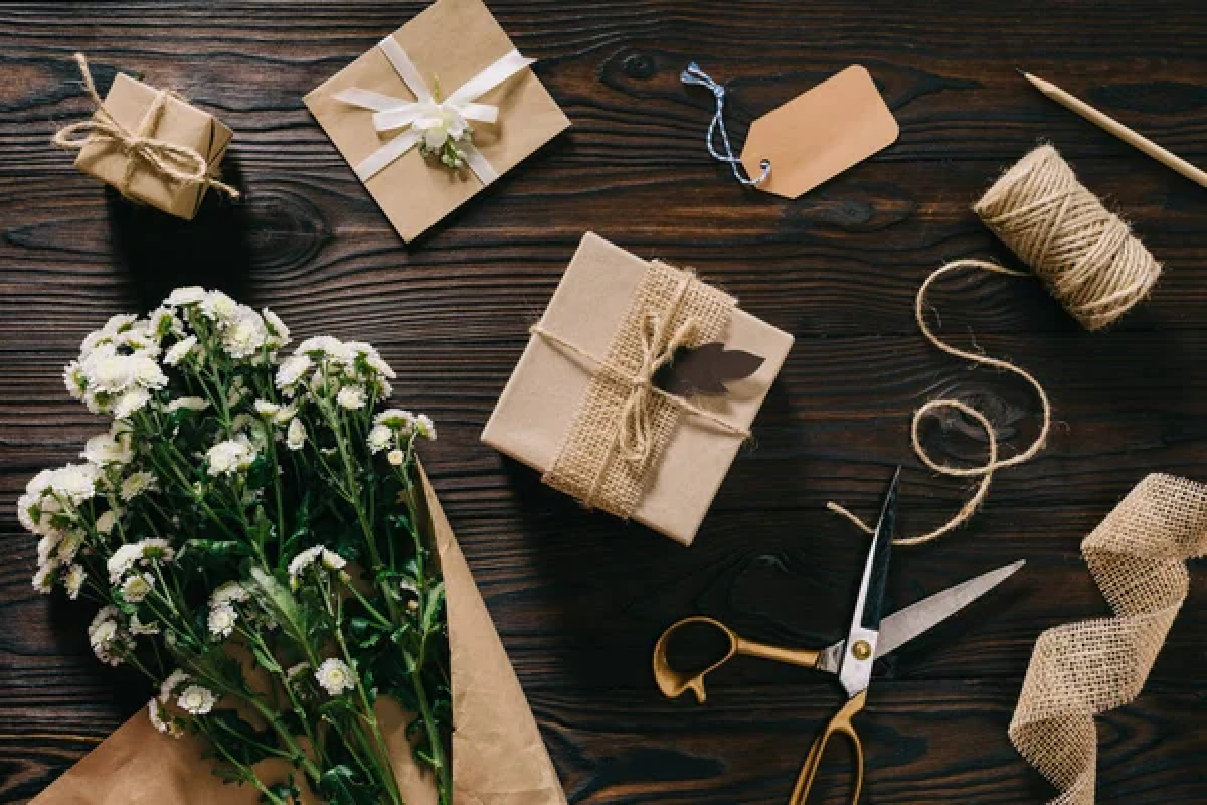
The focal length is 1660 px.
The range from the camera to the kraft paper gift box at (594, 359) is 82.1 cm.
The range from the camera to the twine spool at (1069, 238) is 85.9 cm.
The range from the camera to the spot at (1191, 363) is 91.0 cm.
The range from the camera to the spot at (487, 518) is 88.0 cm.
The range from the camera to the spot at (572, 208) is 88.7 cm.
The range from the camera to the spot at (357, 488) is 80.8 cm.
